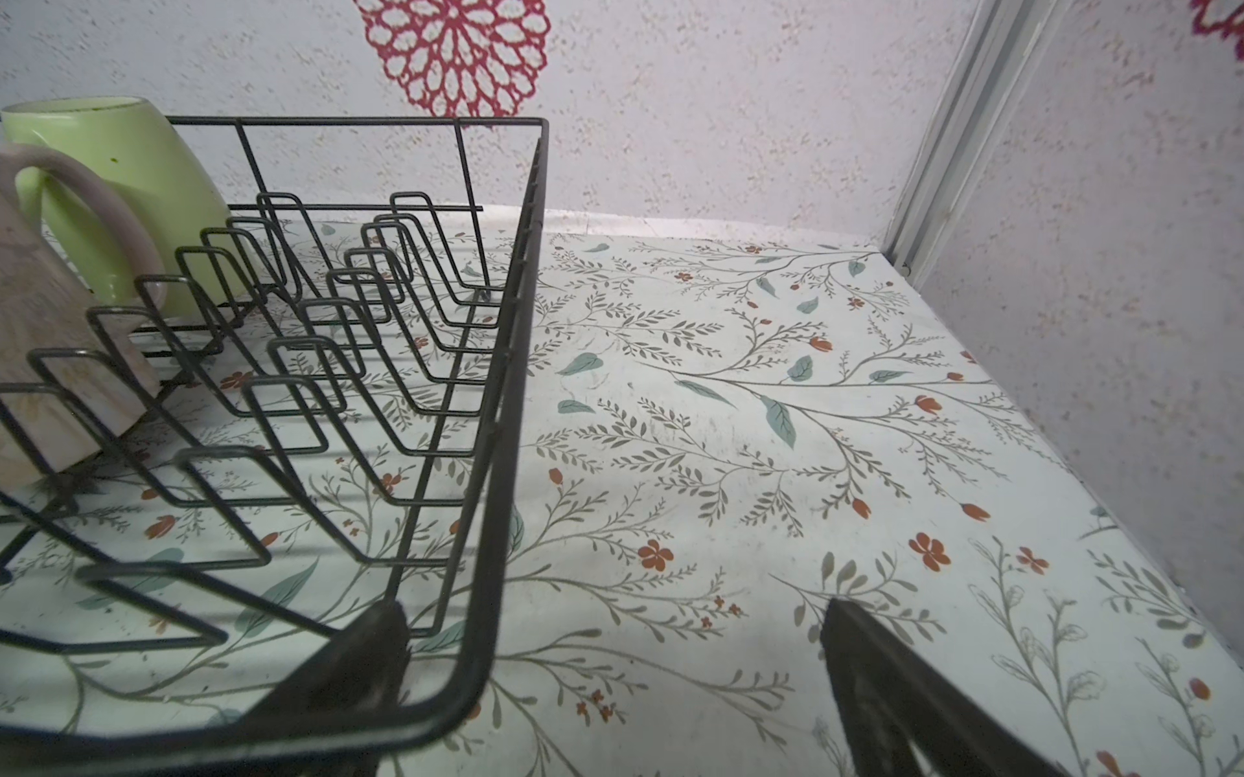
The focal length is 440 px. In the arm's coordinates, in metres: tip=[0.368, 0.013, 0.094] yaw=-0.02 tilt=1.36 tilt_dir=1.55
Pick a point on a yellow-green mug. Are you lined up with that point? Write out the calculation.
Yellow-green mug: pixel (114, 133)
Spot straight below the gripper: (610, 744)
Error right in the image ≈ -0.262 m
Error up in the image ≈ 0.211 m
Image right, in the arm's axes = (cos(yaw), sin(yaw)) = (cos(-0.02), sin(-0.02)) = (1.000, -0.020)
Image up, in the arm's axes = (-sin(yaw), cos(yaw)) = (0.020, 1.000)
Move = error right · image right + error up · image up = -0.262 · (1.000, -0.020) + 0.211 · (0.020, 1.000) = (-0.258, 0.216) m
Goal = tip + move = (0.368, 0.013) + (-0.258, 0.216) = (0.110, 0.229) m
Length of the move = √((-0.258)² + 0.216²) = 0.336 m
Lined up (within 0.02 m)? 0.336 ≥ 0.02, so no
